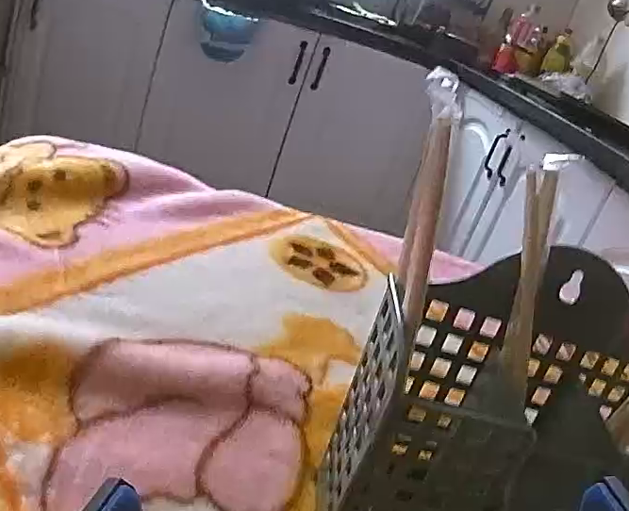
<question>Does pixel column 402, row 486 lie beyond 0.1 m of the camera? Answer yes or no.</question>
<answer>yes</answer>
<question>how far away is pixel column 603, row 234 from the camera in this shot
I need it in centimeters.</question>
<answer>89.0</answer>
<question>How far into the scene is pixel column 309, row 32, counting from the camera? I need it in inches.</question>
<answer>59.7</answer>
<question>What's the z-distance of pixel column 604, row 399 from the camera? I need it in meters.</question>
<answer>0.285</answer>
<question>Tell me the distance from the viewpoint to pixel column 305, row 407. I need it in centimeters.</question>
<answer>34.3</answer>
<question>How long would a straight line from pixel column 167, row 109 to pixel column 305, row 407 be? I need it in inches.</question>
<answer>54.7</answer>
